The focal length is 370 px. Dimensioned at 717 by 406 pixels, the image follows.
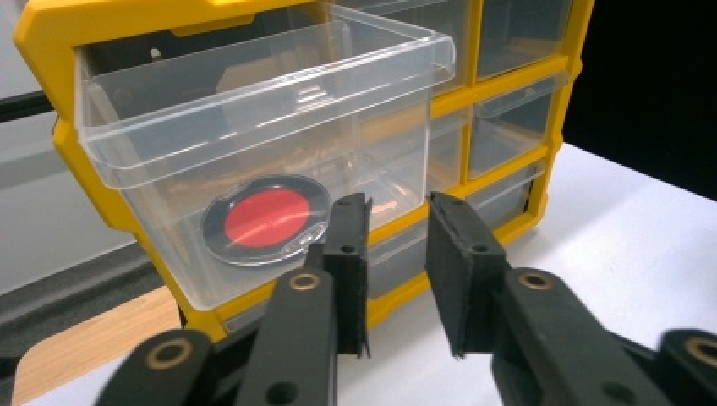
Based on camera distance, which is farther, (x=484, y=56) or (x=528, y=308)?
(x=484, y=56)

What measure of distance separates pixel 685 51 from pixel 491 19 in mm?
884

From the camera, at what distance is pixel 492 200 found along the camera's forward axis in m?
0.374

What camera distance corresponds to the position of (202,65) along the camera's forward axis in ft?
0.554

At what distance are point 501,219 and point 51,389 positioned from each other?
509 millimetres

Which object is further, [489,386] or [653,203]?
[653,203]

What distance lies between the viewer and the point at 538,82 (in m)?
0.333

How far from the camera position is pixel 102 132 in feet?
0.287

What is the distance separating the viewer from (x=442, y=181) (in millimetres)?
335

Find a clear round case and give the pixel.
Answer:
(266, 219)

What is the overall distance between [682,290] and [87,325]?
2.166 feet

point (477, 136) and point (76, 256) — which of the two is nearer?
point (477, 136)

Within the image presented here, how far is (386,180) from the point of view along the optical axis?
0.543 feet

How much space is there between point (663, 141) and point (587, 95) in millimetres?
230

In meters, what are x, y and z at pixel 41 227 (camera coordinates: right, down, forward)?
(-1.033, 0.083, 1.185)

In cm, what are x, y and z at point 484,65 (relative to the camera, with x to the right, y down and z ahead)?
(10.3, -11.1, 29.6)

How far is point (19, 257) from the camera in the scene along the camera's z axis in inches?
47.18

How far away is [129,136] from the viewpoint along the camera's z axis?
0.294 feet
